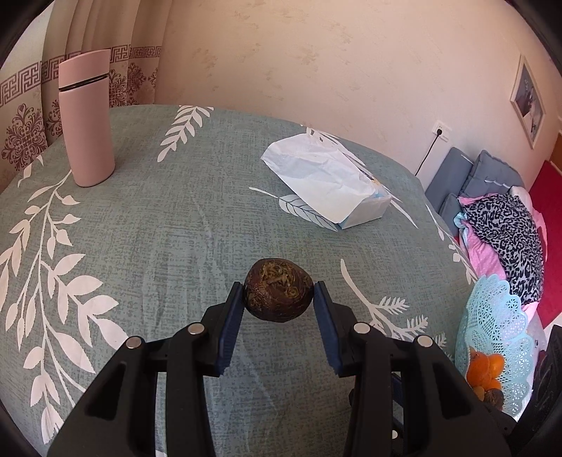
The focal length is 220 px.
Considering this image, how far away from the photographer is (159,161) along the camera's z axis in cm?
24.1

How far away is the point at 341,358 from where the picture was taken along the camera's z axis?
6.6 cm

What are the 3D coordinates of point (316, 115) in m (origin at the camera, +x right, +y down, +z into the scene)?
(0.176, -0.535, 0.882)

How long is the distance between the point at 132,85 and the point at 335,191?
91.4cm

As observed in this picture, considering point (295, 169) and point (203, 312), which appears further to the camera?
point (295, 169)

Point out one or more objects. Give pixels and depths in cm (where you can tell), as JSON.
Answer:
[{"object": "table", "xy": [158, 229], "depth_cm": 17.6}, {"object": "dark brown round fruit", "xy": [278, 294], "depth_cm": 11.0}, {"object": "pink flask", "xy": [86, 120]}]

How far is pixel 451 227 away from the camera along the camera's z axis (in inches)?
42.90

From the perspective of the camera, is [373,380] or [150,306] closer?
[373,380]

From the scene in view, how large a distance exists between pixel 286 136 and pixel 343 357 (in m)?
0.349

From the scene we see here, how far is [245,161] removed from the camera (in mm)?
286

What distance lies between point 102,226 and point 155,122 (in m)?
0.225

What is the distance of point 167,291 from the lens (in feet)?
0.471

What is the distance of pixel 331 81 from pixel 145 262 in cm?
98.5

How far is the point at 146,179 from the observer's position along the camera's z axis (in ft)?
0.699

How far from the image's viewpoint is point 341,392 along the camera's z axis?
124 millimetres

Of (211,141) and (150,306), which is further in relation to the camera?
(211,141)

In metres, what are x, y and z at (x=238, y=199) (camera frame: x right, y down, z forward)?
(-0.043, -0.036, 0.231)

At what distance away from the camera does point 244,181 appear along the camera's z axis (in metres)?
0.258
